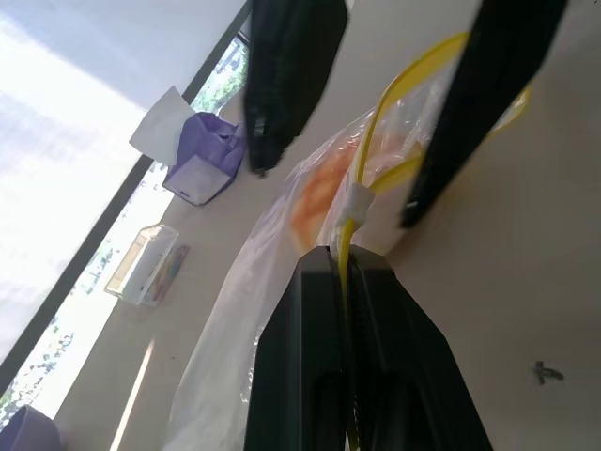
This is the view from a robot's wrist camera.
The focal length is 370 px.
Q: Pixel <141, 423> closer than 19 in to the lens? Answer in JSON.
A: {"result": true}
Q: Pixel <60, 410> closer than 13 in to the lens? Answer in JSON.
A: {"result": false}
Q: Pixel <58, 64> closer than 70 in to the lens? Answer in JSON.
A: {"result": true}
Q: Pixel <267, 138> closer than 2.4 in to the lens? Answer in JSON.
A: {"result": false}
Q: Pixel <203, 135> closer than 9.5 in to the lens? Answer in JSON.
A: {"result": false}
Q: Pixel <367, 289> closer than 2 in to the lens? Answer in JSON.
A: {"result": false}
